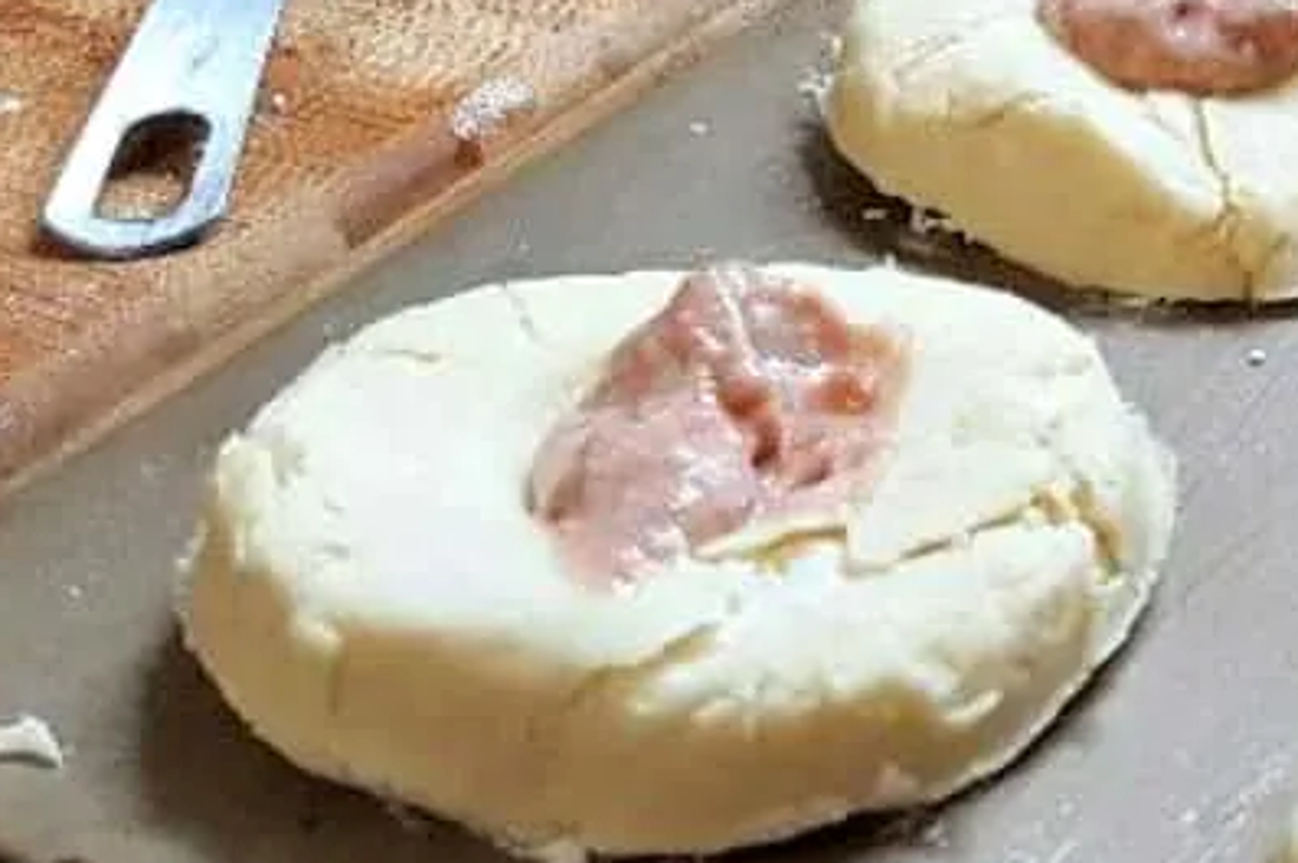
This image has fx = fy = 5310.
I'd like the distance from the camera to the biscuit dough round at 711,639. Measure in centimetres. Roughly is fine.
56

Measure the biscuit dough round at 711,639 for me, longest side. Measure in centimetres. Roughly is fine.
10

